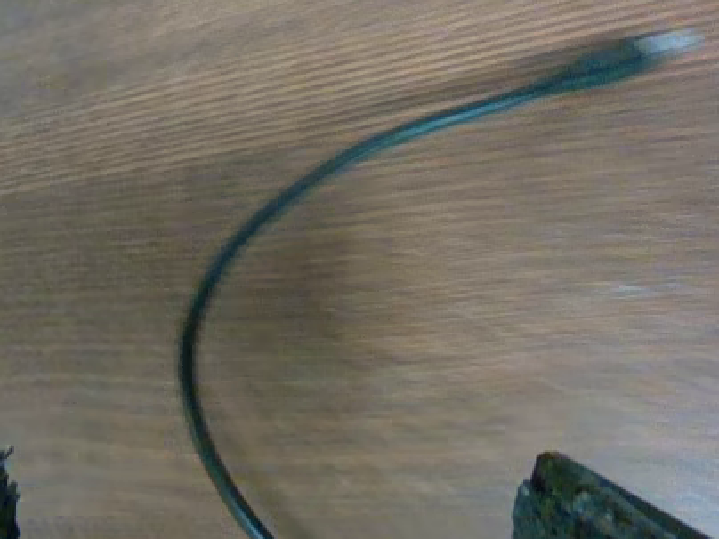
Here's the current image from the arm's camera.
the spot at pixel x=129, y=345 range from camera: 18.5 cm.
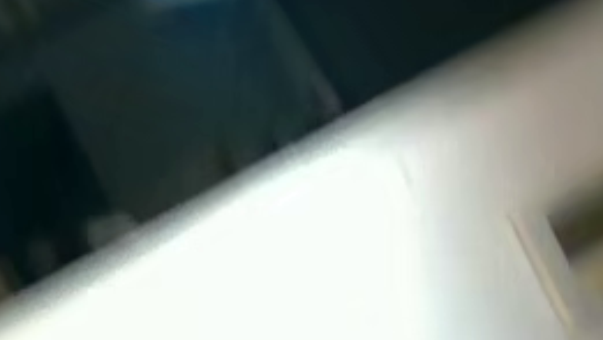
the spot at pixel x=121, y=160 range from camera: 70.2 cm.
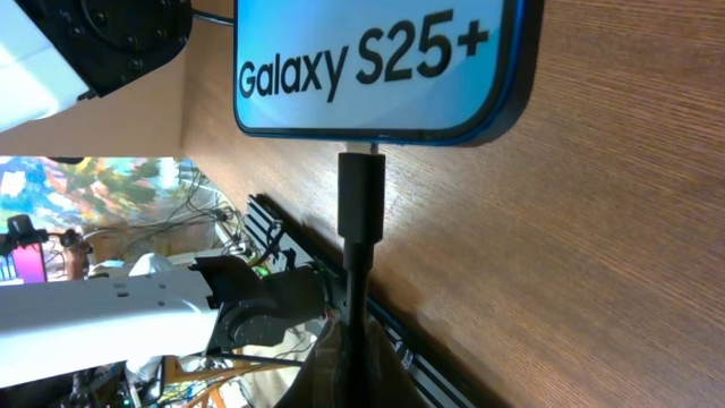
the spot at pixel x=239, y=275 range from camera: 35.7 cm.
